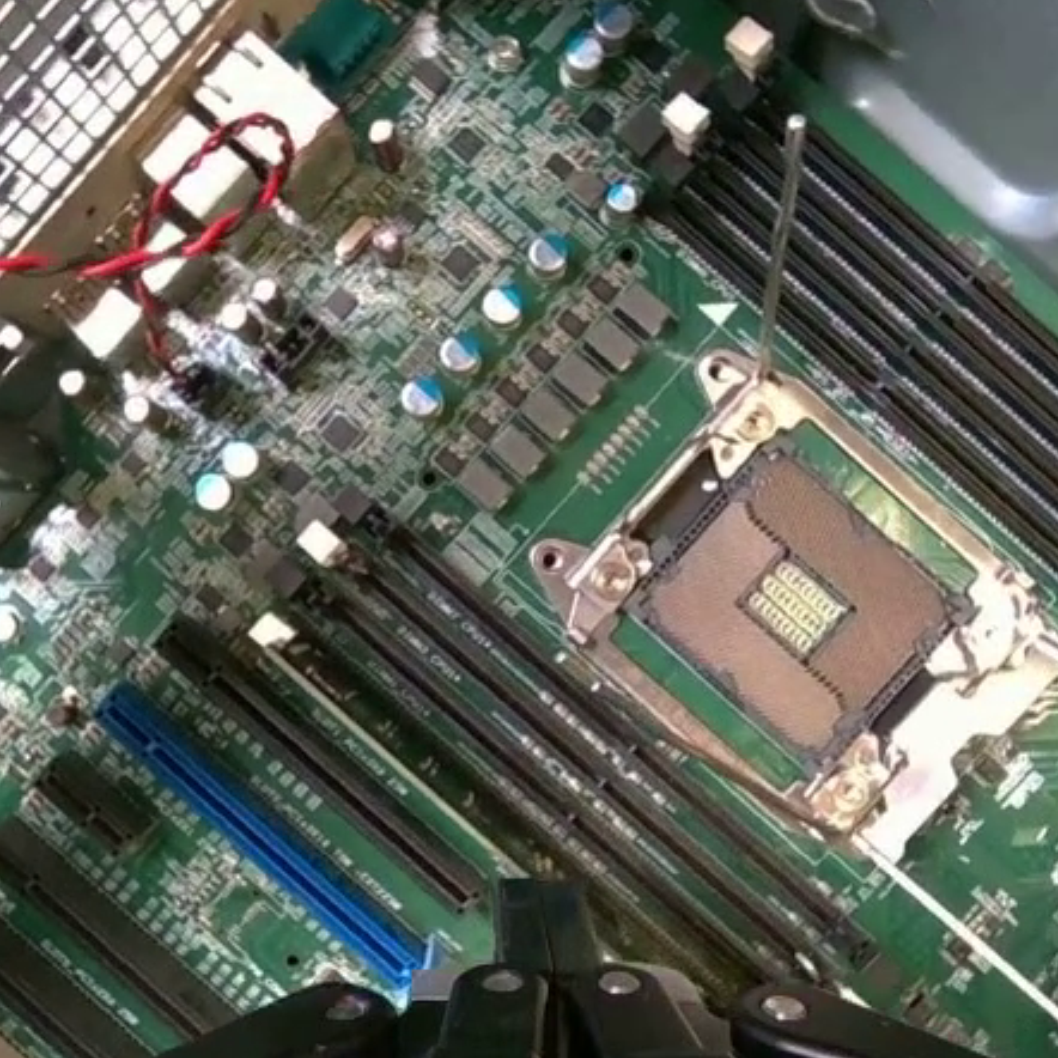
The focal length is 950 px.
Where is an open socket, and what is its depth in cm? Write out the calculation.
Location: (795, 604)
Edge pixels: (682, 743), (916, 480)
Apparent size = sqrt((916 - 682)^2 + (743 - 480)^2) = 352 px
Real size ≈ 7.8 cm
Depth = focal length * real size / apparent size = 950 * 7.8 / 352 = 21.1 cm
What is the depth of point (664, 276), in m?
0.209
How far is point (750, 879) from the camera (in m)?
0.209
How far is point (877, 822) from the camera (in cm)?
20.0
